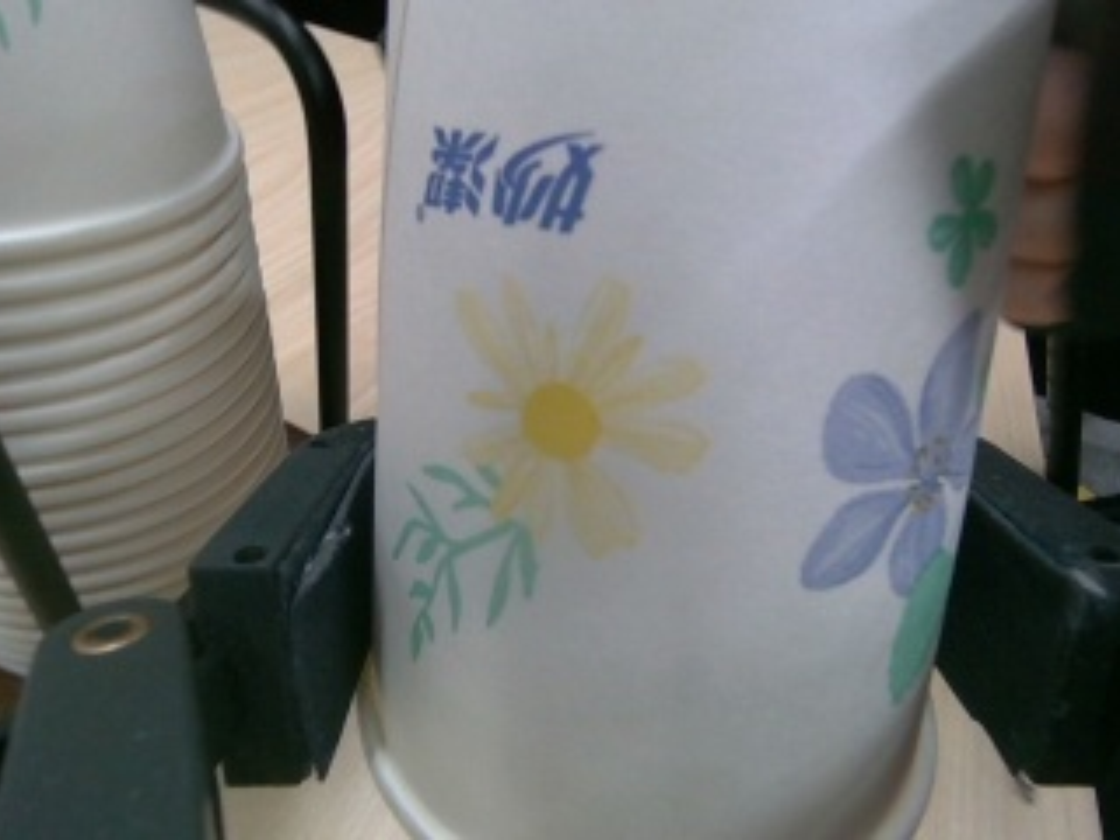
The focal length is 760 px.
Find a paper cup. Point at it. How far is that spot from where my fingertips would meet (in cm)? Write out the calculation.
Where the fingertips would meet: pixel (625, 470), depth ≈ 11.4 cm
Paper cup: pixel (701, 194), depth ≈ 4.8 cm
Forward = object depth - fingertip depth = 4.8 - 11.4 = -6.6 cm
Right of the fingertips ≈ -0.1 cm
Down from the fingertips ≈ -2.2 cm
Total distance = √(forward² + right² + down²) = √((-6.6)² + (-0.1)² + (-2.2)²) = 7.0 cm
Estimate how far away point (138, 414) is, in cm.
11.9
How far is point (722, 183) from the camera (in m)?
0.047
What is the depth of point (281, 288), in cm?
29.1
